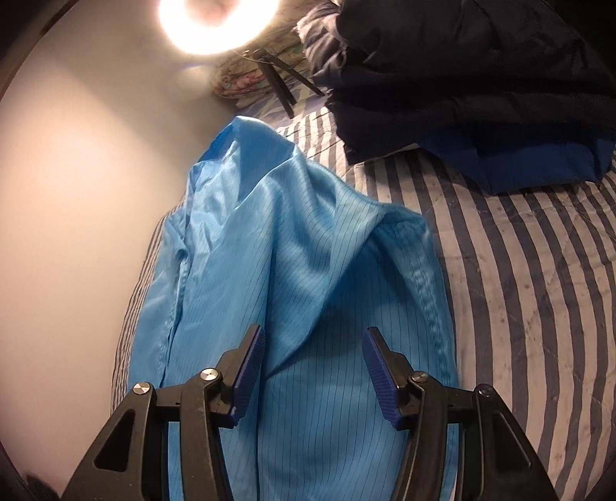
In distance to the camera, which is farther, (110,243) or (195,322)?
(110,243)

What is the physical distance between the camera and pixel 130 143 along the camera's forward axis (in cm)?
50.2

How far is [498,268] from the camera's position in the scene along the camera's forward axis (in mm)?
116

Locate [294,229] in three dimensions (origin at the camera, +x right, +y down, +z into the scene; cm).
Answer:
(-1.1, -2.7, 18.0)

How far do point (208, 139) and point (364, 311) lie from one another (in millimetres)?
928

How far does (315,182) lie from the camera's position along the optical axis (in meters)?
0.190

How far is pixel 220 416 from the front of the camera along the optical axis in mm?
62

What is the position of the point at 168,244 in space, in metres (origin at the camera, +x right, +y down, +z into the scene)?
(-0.259, -0.036, 0.381)

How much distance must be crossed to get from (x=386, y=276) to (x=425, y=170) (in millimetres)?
112

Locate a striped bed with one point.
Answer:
(519, 269)

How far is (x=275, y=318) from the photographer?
0.527 ft

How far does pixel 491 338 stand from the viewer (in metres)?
0.103

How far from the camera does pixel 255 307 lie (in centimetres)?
15.8

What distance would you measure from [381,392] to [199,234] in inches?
11.81

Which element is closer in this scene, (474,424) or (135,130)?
(474,424)

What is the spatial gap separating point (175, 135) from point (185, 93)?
0.238m

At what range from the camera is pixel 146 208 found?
56.1cm

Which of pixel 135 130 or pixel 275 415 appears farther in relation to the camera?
pixel 135 130
